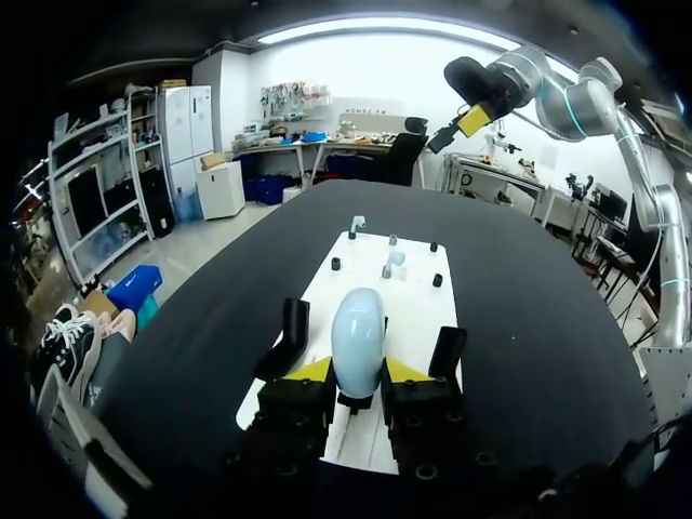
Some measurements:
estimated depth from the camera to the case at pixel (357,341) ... 3 inches
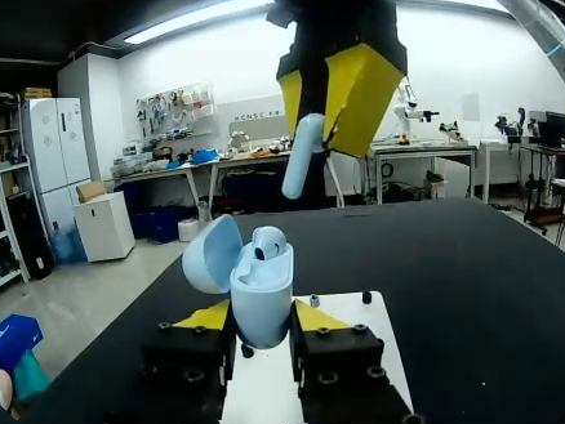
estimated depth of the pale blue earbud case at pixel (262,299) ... 3 inches
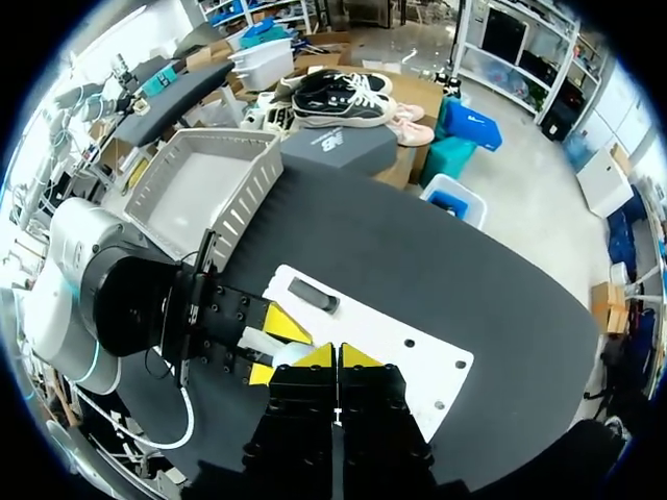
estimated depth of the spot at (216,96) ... 43 inches
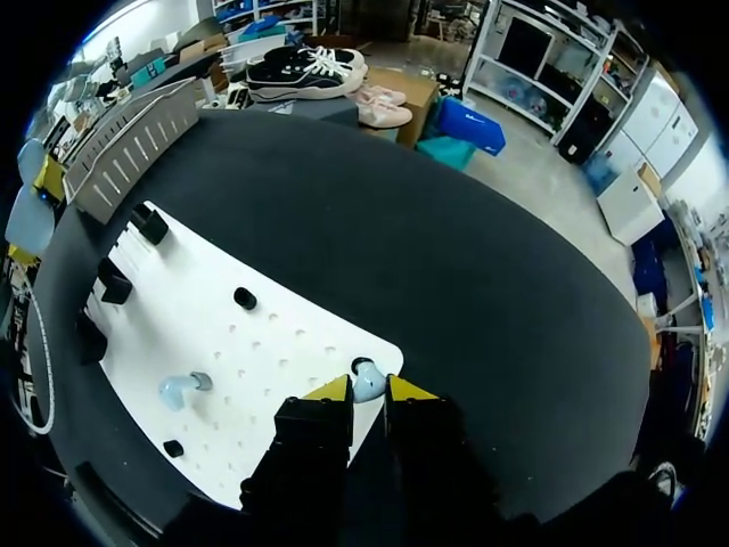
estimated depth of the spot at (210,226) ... 6 inches
